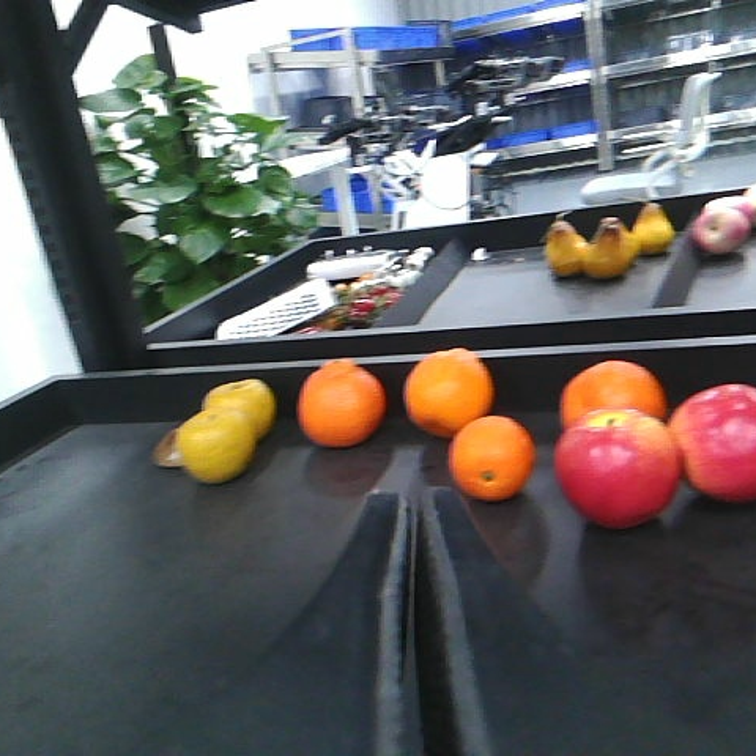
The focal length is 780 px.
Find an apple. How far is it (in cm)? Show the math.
Location: (731, 432)
Opposite edges: (717, 387), (755, 500)
Span in the image = √((755 - 717)² + (500 - 387)²) = 119 px
Actual span ≈ 9.2 cm
Depth = focal length × actual span / span in the image = 780 × 9.2 / 119 = 60.3 cm
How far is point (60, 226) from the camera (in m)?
1.06
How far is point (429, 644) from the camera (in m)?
0.10
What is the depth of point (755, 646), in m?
0.49
